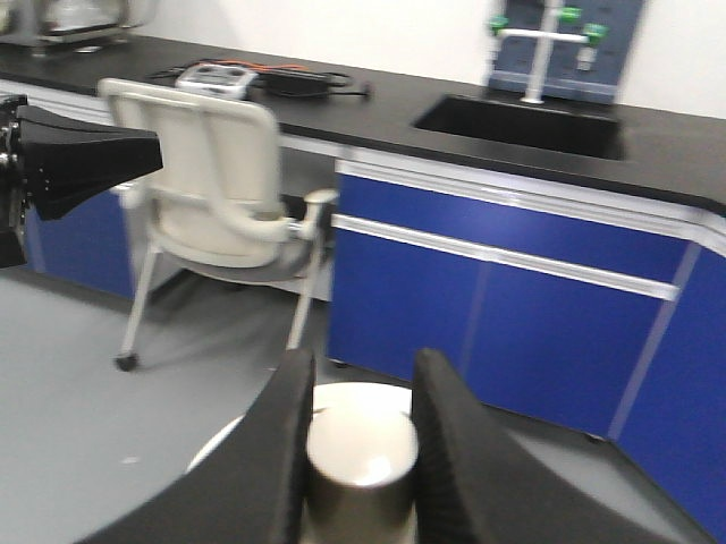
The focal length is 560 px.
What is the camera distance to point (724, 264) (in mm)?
1066

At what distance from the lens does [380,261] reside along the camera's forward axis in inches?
55.89

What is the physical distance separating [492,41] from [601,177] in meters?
0.809

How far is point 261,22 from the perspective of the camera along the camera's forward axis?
2.007m

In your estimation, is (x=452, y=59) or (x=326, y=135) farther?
(x=452, y=59)

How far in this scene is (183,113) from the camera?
3.850ft

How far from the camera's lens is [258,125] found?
115.5cm

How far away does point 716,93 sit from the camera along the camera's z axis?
63.45 inches

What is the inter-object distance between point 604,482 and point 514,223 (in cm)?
69.0

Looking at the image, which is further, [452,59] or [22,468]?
[452,59]

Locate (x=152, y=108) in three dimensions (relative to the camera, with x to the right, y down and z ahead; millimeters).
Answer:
(-435, -297, 1192)

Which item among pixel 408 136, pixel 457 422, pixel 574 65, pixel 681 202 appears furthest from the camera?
pixel 574 65

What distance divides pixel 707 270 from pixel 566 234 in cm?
26.7

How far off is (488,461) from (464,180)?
1.199 meters

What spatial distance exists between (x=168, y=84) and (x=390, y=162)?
71.9 centimetres

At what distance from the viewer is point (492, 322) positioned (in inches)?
54.33

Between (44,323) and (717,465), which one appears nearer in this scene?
(717,465)

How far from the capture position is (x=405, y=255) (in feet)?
4.550

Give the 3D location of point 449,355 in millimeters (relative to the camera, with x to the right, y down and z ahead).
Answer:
(233, 277, 1476)

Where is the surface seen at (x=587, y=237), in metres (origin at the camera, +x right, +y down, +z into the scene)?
(0.480, -0.026, 1.203)

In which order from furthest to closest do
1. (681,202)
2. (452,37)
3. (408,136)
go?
(452,37) > (408,136) > (681,202)

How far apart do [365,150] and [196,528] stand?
1262 mm

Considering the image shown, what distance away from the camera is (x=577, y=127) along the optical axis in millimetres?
1527
